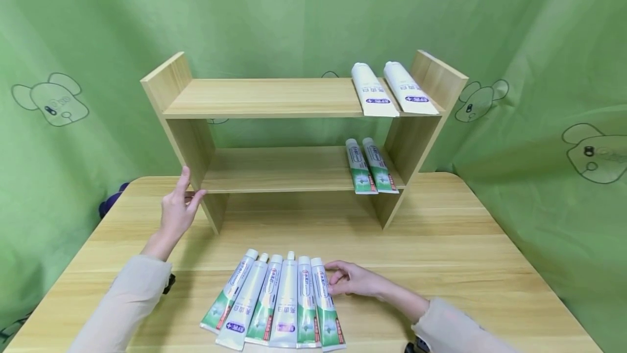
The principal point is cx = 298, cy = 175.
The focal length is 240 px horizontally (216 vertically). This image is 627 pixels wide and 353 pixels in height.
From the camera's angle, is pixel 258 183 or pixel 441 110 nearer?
pixel 441 110

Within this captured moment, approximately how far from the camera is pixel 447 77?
0.331 metres

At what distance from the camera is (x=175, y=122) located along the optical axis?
14.41 inches

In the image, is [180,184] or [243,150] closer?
[180,184]

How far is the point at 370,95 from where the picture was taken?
1.127ft

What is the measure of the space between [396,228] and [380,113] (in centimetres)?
38.0

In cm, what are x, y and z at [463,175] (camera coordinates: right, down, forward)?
(49.5, 0.1, 71.2)

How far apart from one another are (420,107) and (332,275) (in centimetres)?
38.4

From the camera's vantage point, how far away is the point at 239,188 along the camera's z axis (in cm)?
45.4

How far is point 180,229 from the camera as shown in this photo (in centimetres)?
41.3

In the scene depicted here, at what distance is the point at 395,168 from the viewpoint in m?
0.499

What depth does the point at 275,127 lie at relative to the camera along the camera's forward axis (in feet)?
1.951

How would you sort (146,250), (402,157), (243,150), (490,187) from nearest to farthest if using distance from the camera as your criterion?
(146,250), (402,157), (243,150), (490,187)

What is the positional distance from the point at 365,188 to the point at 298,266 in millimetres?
228

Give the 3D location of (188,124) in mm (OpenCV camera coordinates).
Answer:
(-193, -98, 413)

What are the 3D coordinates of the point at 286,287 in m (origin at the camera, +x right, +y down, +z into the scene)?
(-0.025, 0.245, 0.464)

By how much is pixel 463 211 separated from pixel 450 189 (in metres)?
0.089

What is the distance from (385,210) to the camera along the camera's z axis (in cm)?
56.7

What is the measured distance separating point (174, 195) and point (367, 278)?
36.4 cm

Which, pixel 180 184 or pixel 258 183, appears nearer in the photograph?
pixel 180 184

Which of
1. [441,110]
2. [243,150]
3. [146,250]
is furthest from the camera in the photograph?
[243,150]

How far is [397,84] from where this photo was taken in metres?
0.364

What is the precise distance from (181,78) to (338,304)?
532 mm
